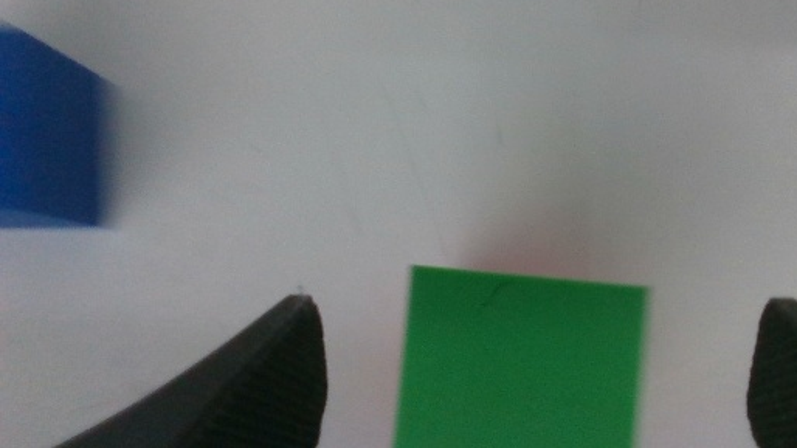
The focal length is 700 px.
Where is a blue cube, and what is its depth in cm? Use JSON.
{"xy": [53, 93], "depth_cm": 21.6}
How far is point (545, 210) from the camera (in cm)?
23.5
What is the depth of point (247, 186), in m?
0.230
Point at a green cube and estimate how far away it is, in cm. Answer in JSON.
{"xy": [521, 357], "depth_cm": 12.9}
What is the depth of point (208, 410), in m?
0.081
